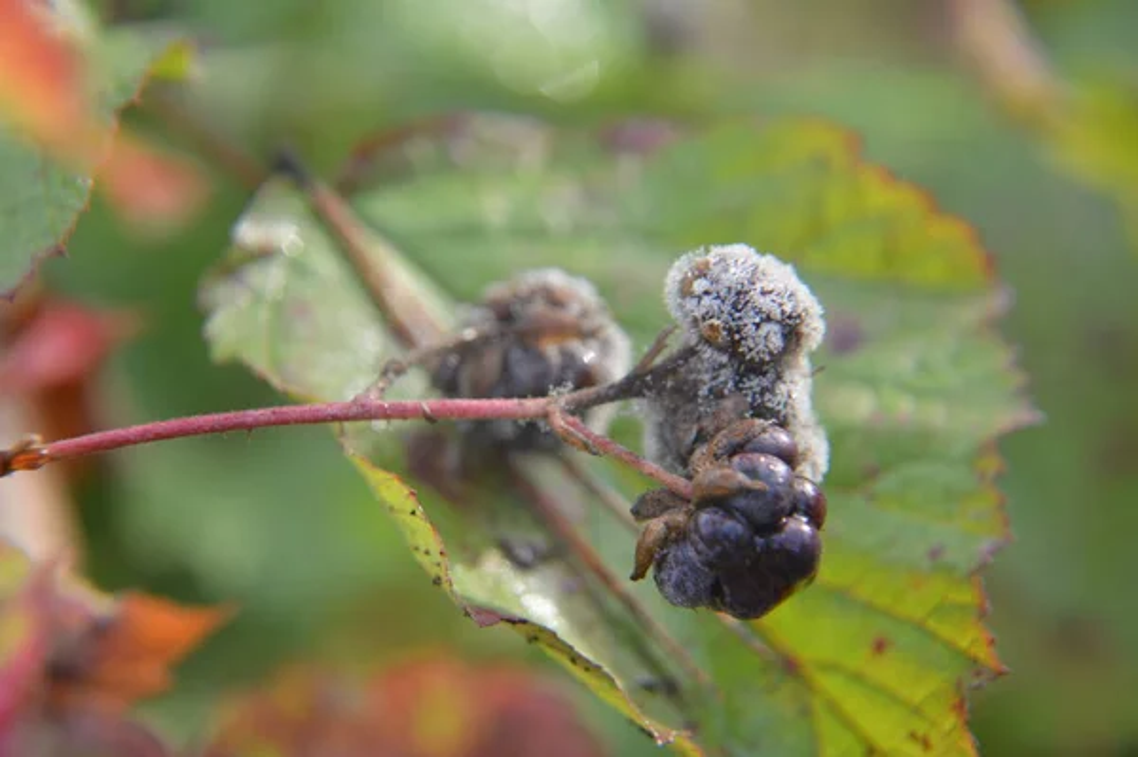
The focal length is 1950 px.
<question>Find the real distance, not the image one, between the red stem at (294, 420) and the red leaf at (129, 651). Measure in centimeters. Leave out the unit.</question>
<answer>4.7</answer>
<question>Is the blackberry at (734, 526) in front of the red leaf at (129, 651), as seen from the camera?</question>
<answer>Yes.</answer>
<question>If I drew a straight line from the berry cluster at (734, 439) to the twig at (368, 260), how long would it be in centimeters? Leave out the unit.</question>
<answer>5.6</answer>
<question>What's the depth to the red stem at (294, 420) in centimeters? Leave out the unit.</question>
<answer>13.0</answer>
